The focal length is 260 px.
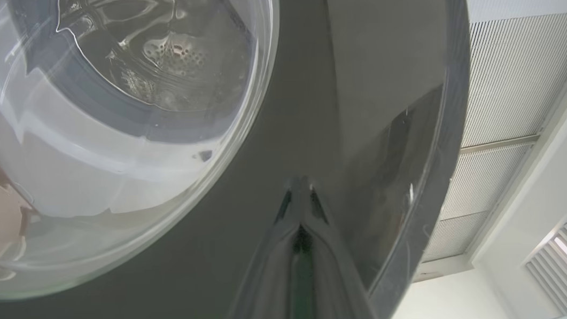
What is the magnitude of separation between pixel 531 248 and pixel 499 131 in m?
1.100

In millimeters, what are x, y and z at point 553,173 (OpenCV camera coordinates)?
(1876, 105, 1644)

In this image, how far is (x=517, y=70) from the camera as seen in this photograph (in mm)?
1256

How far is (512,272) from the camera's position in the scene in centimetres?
208.9

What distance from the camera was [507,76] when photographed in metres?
1.274

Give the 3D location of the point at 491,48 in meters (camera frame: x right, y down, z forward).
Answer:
(1.031, -0.545, 1.164)

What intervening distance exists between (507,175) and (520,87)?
79.2 cm

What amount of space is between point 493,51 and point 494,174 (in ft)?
3.369

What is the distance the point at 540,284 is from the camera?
1.877 metres

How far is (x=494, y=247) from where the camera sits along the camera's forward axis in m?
2.213

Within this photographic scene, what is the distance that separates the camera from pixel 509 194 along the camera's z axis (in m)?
1.921

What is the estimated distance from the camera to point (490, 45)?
1.152 meters

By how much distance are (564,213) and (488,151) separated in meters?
0.711

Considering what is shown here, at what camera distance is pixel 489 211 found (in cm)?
210.1

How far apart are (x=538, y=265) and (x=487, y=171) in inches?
36.03

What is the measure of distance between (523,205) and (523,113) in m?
0.872

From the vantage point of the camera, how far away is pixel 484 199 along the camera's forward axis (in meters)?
1.969

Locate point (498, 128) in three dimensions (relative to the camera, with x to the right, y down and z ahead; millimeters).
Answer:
(1349, -190, 1519)
